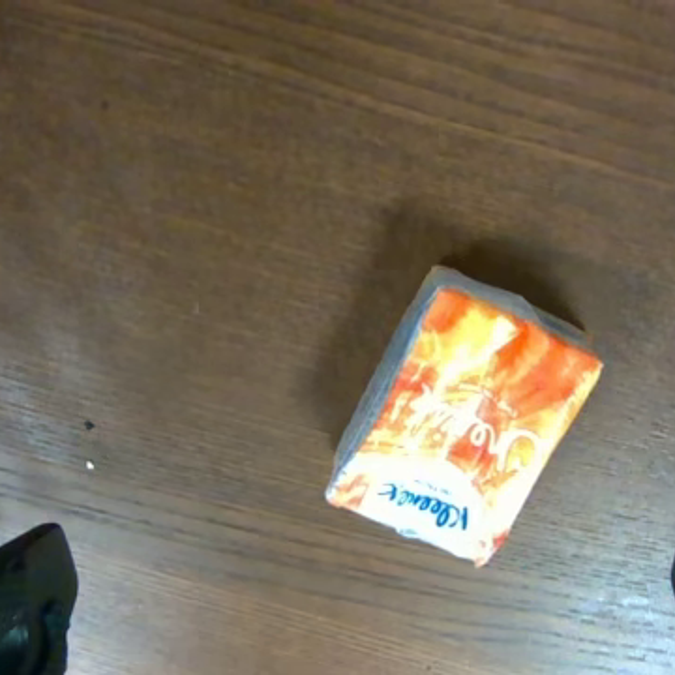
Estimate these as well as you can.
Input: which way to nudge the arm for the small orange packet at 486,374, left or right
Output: Right
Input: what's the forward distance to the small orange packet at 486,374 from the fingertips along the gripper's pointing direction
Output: 0.074 m
